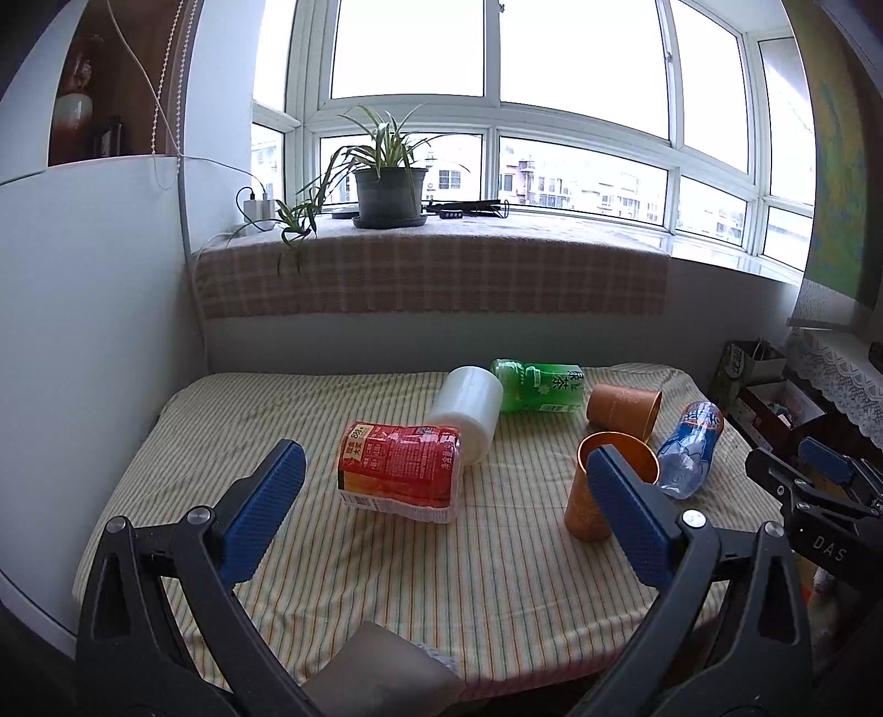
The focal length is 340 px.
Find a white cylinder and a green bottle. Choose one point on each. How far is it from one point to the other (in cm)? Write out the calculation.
White cylinder: pixel (467, 404), depth ≈ 32.6 cm
Green bottle: pixel (531, 386), depth ≈ 39.3 cm
Difference across the image ≈ 8.2 cm
Depth difference = 39.3 - 32.6 = 6.7 cm
Total distance = √(difference across the image² + depth difference²) = √(8.2² + 6.7²) = 10.6 cm
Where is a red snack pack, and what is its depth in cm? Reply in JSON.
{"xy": [406, 471], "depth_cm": 24.3}
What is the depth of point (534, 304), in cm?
57.7
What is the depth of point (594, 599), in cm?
19.6
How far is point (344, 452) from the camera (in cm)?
25.5
